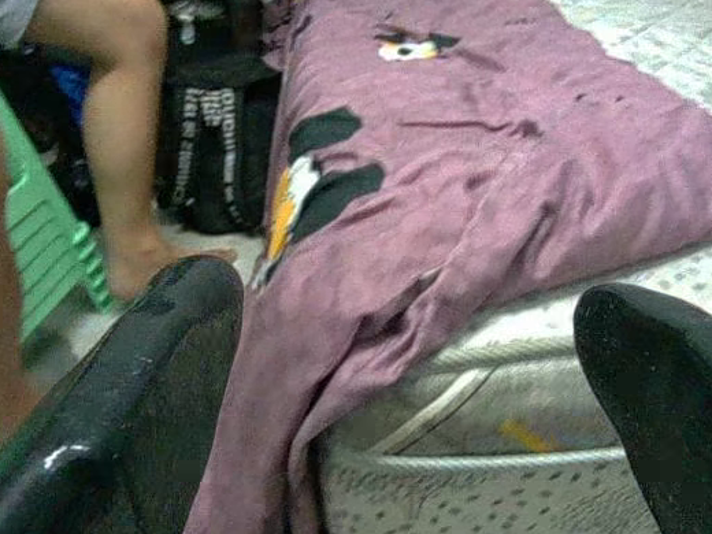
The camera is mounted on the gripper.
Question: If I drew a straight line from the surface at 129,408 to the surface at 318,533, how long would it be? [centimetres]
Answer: about 38.3 centimetres

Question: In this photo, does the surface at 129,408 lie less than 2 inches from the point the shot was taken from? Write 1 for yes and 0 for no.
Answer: 0

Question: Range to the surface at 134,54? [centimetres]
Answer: about 85.8 centimetres

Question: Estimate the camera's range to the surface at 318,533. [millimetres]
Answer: about 402 millimetres

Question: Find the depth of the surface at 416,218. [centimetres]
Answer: about 33.9 centimetres

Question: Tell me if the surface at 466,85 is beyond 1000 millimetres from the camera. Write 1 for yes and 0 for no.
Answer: 0

